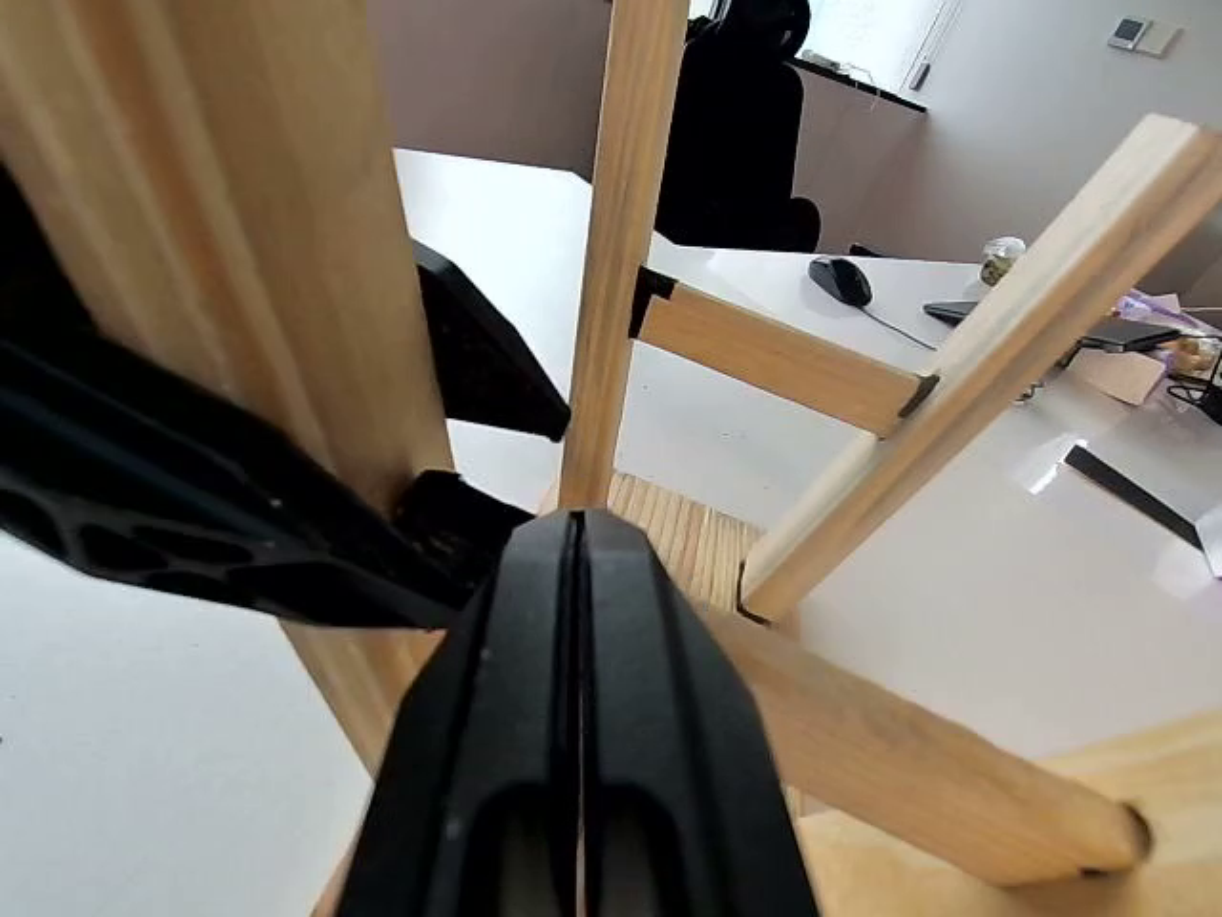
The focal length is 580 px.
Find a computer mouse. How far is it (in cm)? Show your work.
Pixel: (844, 277)
Endpoints: (812, 260), (871, 299)
Span in the image = √((871 - 812)² + (299 - 260)²) = 71 px
Actual span ≈ 9.8 cm
Depth = focal length × actual span / span in the image = 580 × 9.8 / 71 = 80.1 cm
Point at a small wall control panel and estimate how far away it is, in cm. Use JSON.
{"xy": [1135, 33], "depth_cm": 167.1}
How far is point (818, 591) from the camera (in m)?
0.326
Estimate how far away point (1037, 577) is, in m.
0.396
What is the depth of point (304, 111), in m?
0.074
